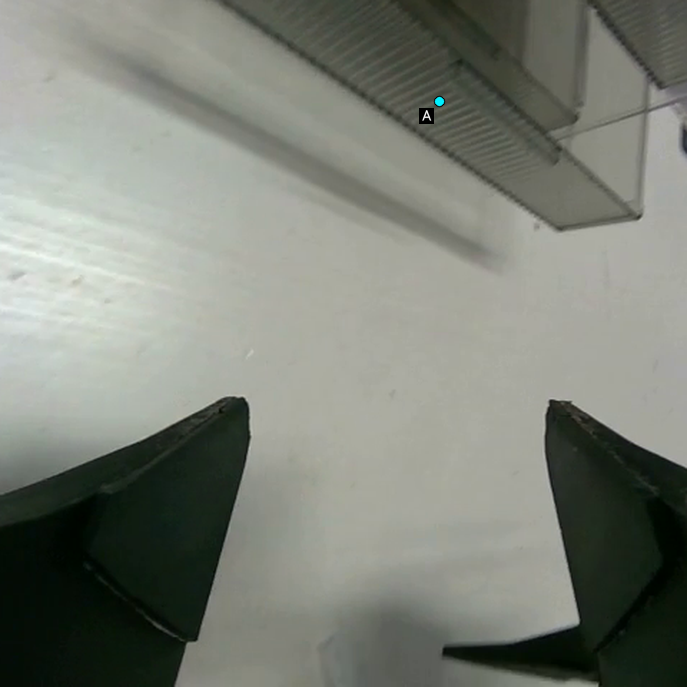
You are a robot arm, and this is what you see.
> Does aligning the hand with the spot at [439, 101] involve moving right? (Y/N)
Y.
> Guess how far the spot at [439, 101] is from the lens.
22.4 centimeters.
